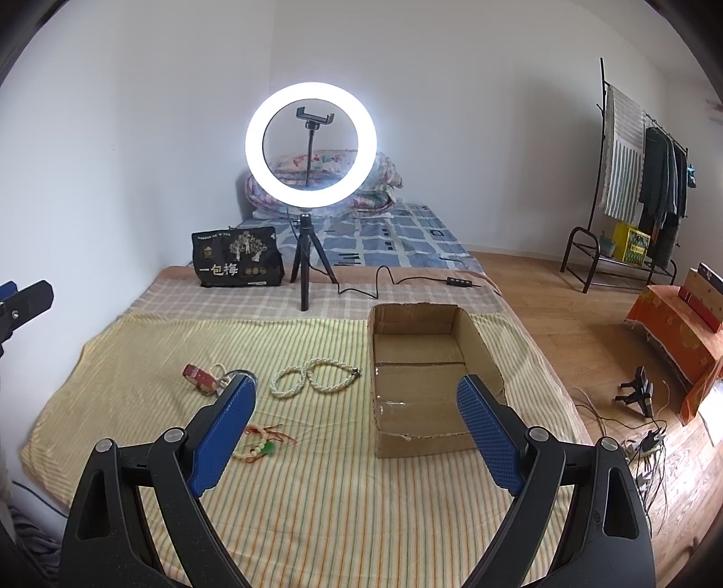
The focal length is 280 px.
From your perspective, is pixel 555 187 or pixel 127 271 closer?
pixel 127 271

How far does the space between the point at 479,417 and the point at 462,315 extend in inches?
15.95

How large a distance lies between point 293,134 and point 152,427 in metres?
1.688

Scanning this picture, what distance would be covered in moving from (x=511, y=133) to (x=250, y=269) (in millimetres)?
1813

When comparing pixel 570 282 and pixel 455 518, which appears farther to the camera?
pixel 570 282

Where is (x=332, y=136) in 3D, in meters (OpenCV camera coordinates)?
(-0.142, -0.997, 1.481)

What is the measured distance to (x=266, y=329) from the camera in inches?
20.34

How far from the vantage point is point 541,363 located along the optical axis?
430mm

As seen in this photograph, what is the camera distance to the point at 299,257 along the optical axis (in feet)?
2.133

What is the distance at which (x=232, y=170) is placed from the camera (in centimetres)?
110.3

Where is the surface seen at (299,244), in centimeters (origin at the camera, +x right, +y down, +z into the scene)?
(-12.7, -12.5, 60.9)

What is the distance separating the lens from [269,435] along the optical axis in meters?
0.323

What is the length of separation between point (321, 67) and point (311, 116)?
53.59 inches

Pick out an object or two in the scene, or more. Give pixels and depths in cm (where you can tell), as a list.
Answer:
- cable [459, 282]
- clothes rack [633, 190]
- watch [199, 376]: 34.2 cm
- pearl necklace [314, 378]

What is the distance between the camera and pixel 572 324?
109.1 centimetres

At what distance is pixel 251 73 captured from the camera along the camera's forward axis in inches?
40.92

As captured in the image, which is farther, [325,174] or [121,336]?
[325,174]

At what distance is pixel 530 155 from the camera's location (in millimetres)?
1449
